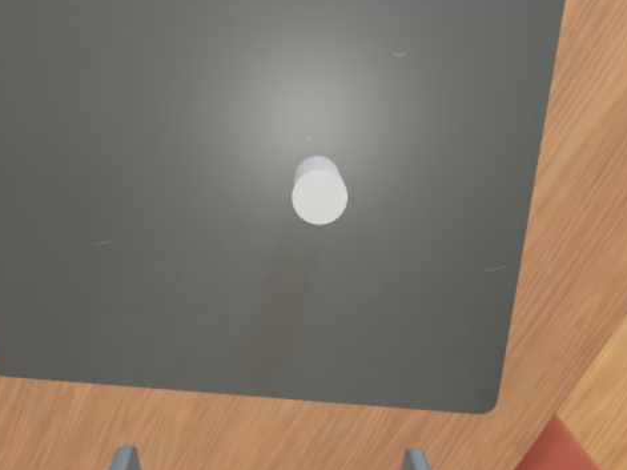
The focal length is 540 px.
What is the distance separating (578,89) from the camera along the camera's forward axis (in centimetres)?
36.4

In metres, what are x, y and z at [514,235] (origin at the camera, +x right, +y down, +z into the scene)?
(0.139, 0.000, 0.387)

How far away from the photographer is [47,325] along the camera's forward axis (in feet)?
1.311

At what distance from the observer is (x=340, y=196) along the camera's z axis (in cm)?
30.2

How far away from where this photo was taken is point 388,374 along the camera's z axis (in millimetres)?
413

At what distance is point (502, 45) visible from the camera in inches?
14.01

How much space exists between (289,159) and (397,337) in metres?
0.155

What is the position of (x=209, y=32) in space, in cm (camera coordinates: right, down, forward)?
(-6.9, -13.4, 35.0)

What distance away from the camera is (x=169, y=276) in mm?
391

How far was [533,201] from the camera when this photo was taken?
382mm

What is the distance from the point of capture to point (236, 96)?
1.182 feet
